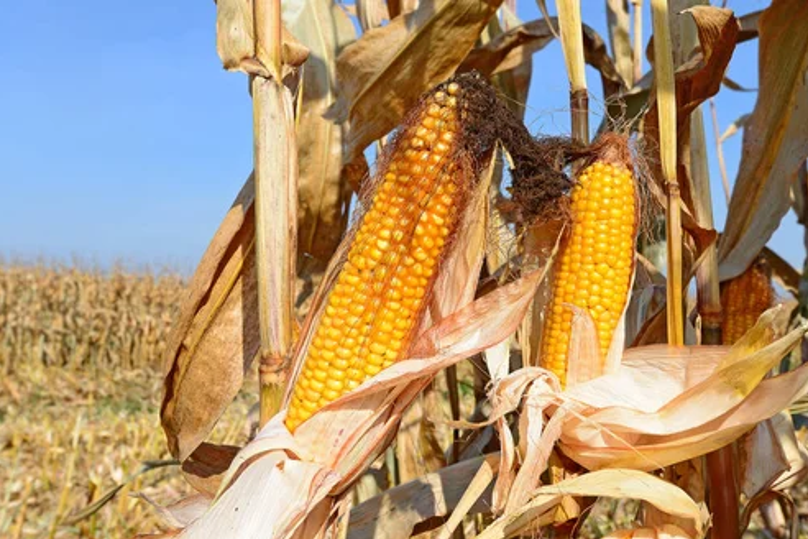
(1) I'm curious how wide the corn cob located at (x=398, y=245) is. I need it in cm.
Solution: The physical width of the corn cob located at (x=398, y=245) comes out to 4.2 centimeters.
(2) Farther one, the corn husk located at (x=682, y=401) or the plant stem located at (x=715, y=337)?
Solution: When the corn husk located at (x=682, y=401) and the plant stem located at (x=715, y=337) are compared by camera distance, the farther is the plant stem.
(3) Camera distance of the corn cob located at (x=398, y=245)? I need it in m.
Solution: The estimated depth of the corn cob located at (x=398, y=245) from the camera is 0.620 meters.
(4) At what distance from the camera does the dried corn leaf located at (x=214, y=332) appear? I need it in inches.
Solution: The range from the camera to the dried corn leaf located at (x=214, y=332) is 29.1 inches.
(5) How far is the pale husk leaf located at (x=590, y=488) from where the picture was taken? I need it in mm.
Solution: The pale husk leaf located at (x=590, y=488) sits 661 millimeters from the camera.
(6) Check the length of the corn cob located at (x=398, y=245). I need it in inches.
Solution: At its longest, the corn cob located at (x=398, y=245) measures roughly 7.4 inches.
